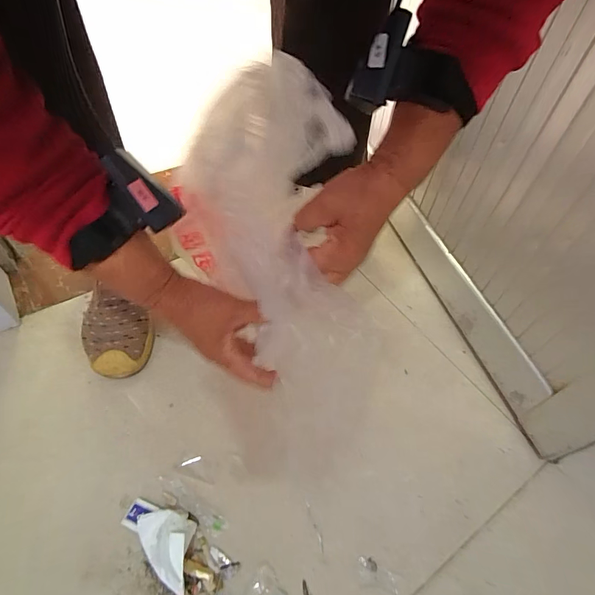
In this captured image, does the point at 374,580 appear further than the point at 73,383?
No

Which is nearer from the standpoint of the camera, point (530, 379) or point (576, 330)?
point (576, 330)

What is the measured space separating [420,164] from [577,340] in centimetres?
29.6

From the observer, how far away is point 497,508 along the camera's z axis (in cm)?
43.1

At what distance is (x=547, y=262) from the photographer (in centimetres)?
43.3

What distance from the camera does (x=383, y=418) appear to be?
1.632ft

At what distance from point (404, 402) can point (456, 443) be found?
8.6 cm

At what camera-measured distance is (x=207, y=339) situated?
1.080 feet

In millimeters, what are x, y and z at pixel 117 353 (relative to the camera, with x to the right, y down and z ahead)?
(-247, 79, 492)

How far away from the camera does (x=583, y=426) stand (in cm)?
41.0

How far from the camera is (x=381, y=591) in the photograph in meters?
0.37

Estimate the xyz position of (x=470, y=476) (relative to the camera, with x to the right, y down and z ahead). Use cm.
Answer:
(22.7, 23.6, 45.5)

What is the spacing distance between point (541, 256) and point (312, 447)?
0.37 m

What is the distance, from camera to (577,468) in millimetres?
471

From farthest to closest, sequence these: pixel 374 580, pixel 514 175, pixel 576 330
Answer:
pixel 514 175
pixel 576 330
pixel 374 580

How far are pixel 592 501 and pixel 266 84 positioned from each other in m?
0.63

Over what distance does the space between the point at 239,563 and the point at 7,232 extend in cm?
38.6

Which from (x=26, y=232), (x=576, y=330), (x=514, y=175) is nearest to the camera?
(x=26, y=232)

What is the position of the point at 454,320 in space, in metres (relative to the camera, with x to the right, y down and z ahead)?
(0.262, 0.040, 0.598)

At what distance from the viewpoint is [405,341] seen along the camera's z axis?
0.57 metres

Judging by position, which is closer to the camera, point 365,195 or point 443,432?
point 365,195

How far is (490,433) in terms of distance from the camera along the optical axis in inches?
19.30

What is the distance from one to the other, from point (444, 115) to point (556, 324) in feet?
0.98
